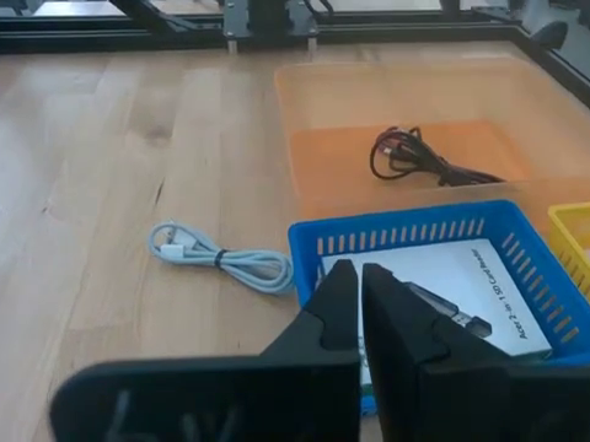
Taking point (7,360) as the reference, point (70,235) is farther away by 2.7 inches.
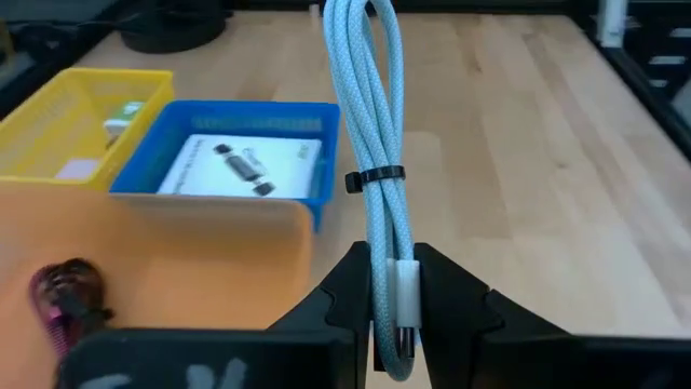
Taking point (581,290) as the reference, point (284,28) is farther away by 11.2 inches.
